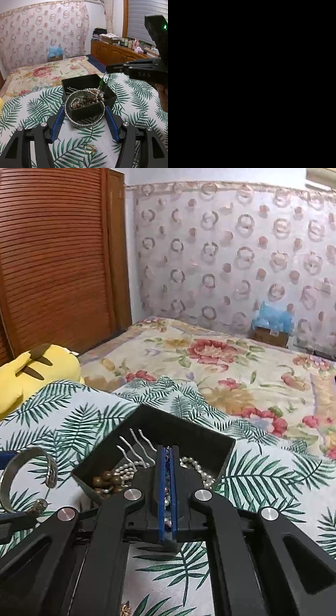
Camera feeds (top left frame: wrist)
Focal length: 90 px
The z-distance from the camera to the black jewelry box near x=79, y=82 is 29 cm.
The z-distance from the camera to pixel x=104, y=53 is 182 cm.
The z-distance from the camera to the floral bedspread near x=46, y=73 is 100 cm.
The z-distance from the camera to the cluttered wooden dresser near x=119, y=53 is 143 cm.
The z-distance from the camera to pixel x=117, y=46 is 149 cm.
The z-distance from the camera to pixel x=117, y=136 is 6 cm.
